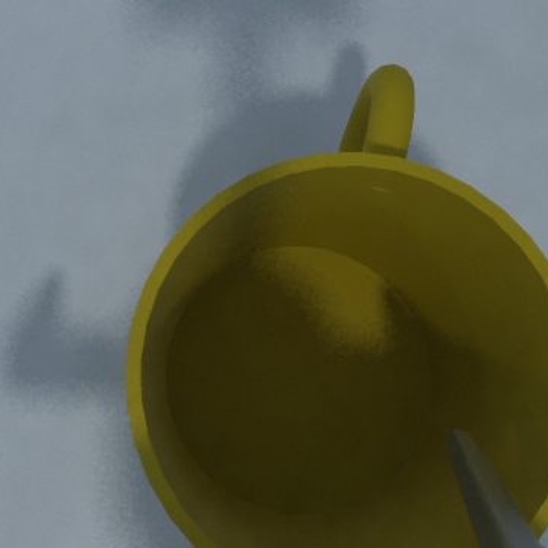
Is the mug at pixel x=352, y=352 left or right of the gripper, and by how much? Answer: Approximately 4.6 cm right.
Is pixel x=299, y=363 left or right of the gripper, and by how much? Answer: Approximately 2.9 cm right.
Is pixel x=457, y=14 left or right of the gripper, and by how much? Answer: Approximately 8.6 cm right.
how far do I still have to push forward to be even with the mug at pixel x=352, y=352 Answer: 6.5 cm along the approach axis.
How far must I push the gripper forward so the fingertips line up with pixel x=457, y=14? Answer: Looks like 15.0 cm.
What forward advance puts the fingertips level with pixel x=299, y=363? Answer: Pixel x=299, y=363: 6.2 cm.
